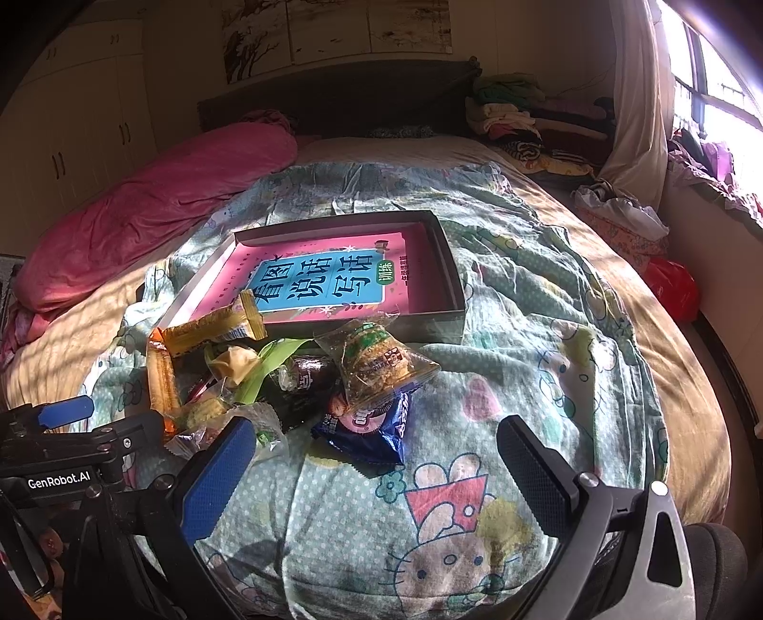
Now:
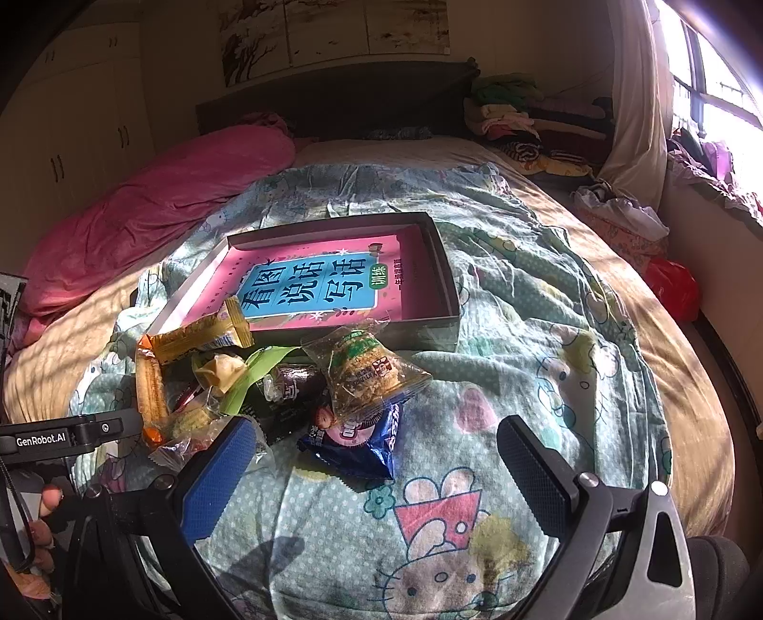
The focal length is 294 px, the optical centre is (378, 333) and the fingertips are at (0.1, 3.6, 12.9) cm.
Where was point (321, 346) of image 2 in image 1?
[333, 338]
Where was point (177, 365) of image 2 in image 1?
[188, 357]
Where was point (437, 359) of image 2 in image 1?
[444, 351]
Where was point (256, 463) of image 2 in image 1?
[270, 451]
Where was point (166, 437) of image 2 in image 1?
[179, 427]
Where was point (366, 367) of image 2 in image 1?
[378, 357]
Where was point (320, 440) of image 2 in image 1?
[334, 428]
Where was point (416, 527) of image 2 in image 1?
[426, 510]
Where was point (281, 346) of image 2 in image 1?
[293, 338]
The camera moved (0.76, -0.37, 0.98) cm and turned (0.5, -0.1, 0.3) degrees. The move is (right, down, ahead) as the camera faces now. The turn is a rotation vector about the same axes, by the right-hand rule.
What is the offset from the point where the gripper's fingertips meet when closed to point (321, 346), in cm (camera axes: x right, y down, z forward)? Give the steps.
Match in image 1: (333, 338)
Lens distortion: small
With the camera's turn undone = (333, 338) rotated by (-0.5, 0.1, -0.3) degrees = (334, 341)
Shift in x = 334 - 321 = 13 px
Pixels from centre = 334 - 378 = -44 px
Depth = (focal length × move right - pixels from centre × move ahead) / shift = (294 × 0.76 - (-44) × 0.98) / 13 = (223.44 - (-43.12)) / 13 = 266.56 / 13 = 20.5 cm
Right of the camera = (x - centre x) × depth / focal length = (321 - 378) × 20.5 / 294 = -4.0 cm
Down from the camera = (y - centre y) × depth / focal length = (346 - 333) × 20.5 / 294 = 0.9 cm
Offset = (right, down, depth) - fingertips = (-4.0, 0.9, 20.5) - (0.1, 3.6, 12.9) = (-4.1, -2.7, 7.6) cm
If I closed now, would that point be between the fingertips? no
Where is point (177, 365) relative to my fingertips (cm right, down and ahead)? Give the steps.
Match in image 1: (188, 357)
Lens distortion: too large to triangulate
Estimated depth ≈ 21.7 cm
Right of the camera ≈ -18.0 cm
Down from the camera ≈ 2.8 cm
Offset = (right, down, depth) - fingertips = (-18.0, 2.8, 21.7) - (0.1, 3.6, 12.9) = (-18.1, -0.8, 8.8) cm
If I closed now, would that point be between the fingertips? no
